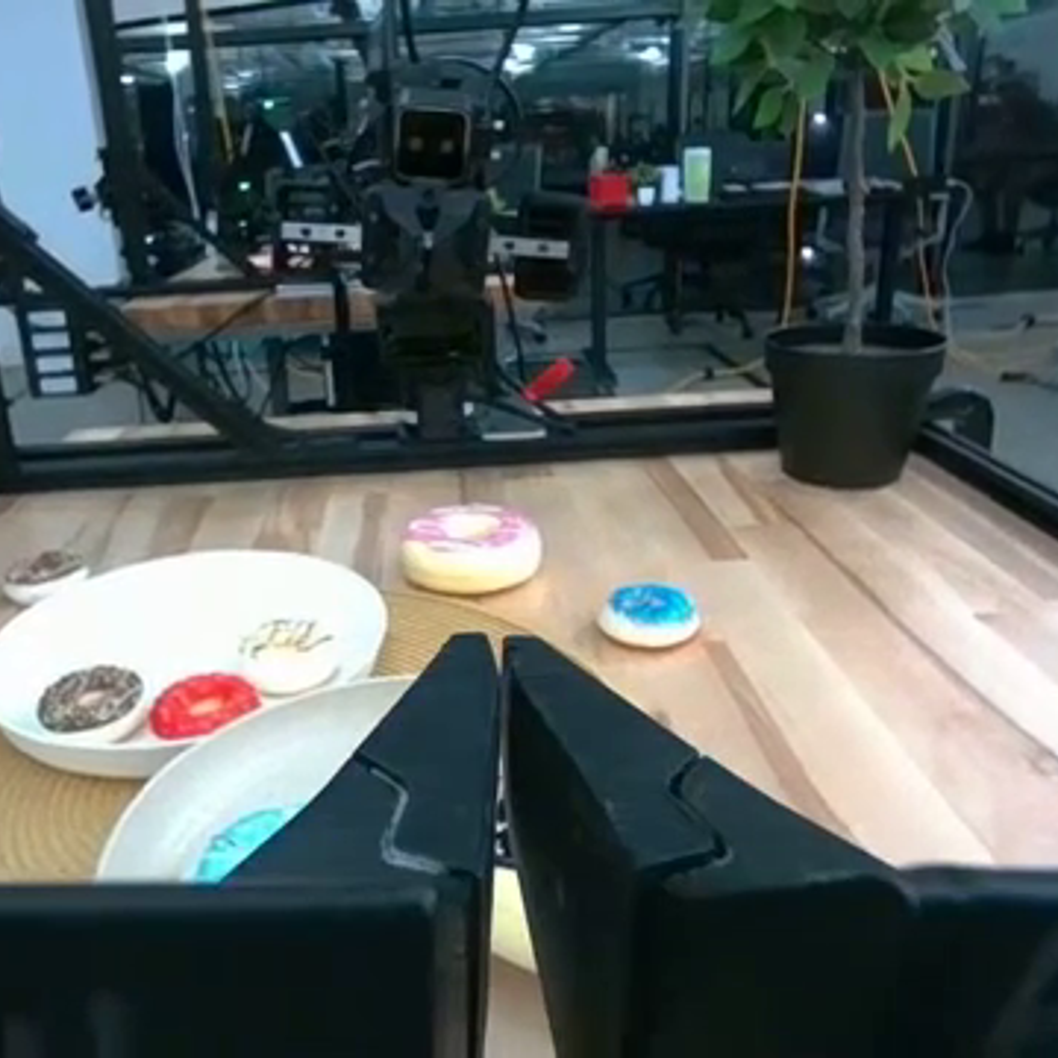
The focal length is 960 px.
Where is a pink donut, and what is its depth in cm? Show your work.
Location: (474, 527)
Endpoints: (406, 532), (526, 522)
Apparent size = √((526 − 406)² + (532 − 522)²) = 120 px
Physical size ≈ 7.2 cm
Distance from the camera = focal length × physical size / apparent size = 960 × 7.2 / 120 = 57.6 cm
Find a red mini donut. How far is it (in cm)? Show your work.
Location: (207, 700)
Endpoints: (151, 728), (246, 681)
Apparent size = √((246 − 151)² + (728 − 681)²) = 106 px
Physical size ≈ 4.4 cm
Distance from the camera = focal length × physical size / apparent size = 960 × 4.4 / 106 = 39.8 cm
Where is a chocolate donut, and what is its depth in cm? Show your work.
Location: (89, 700)
Endpoints: (40, 711), (142, 686)
Apparent size = √((142 − 40)² + (711 − 686)²) = 105 px
Physical size ≈ 4.5 cm
Distance from the camera = focal length × physical size / apparent size = 960 × 4.5 / 105 = 41.1 cm
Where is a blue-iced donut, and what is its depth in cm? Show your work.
Location: (650, 615)
Endpoints: (601, 615), (697, 615)
Apparent size = 697 − 601 = 96 px
Physical size ≈ 4.8 cm
Distance from the camera = focal length × physical size / apparent size = 960 × 4.8 / 96 = 48.0 cm
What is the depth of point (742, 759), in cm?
38.5
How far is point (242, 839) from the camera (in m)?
0.302
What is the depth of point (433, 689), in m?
0.089
